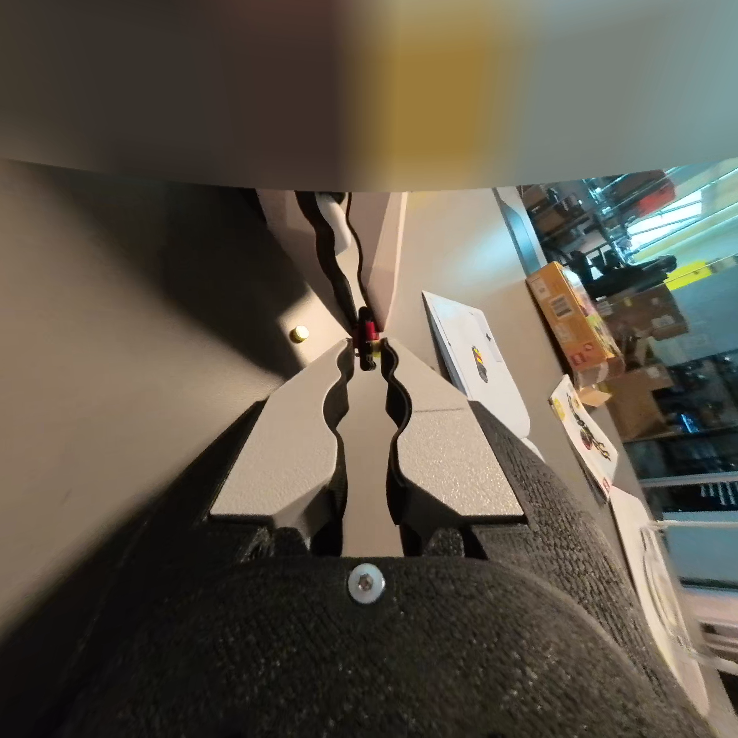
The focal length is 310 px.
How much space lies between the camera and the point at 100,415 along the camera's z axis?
0.099 metres

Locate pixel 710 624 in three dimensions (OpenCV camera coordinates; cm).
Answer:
(331.9, 248.2, 300.9)

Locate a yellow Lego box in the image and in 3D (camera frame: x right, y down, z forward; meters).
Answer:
[571,319], at (0.287, -0.070, 0.440)

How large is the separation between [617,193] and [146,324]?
5.374 meters

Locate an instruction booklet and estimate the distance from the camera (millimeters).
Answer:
(583, 431), 397 millimeters

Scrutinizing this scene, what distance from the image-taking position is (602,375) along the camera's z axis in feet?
1.341

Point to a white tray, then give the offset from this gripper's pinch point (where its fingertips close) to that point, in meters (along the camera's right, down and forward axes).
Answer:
(471,351), offset (0.089, -0.002, 0.115)

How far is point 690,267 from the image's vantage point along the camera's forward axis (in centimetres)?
452.2

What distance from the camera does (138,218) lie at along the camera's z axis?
128mm

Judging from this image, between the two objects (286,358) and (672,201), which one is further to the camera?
(672,201)

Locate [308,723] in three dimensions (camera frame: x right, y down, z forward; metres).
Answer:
(-0.007, 0.043, 0.038)

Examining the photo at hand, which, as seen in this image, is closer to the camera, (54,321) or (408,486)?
(408,486)

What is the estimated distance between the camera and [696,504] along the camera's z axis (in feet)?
11.906

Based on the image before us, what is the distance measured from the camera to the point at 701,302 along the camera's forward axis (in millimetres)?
4390

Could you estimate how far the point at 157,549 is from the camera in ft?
0.193

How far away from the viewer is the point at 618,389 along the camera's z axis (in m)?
2.349

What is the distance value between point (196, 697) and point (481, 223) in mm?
497

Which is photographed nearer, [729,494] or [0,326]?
[0,326]

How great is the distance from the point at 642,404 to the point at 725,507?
8.343 ft

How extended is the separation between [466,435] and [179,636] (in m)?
0.069

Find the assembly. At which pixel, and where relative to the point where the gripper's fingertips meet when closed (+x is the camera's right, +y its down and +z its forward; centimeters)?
(368, 333), offset (0.0, -0.2, -1.3)
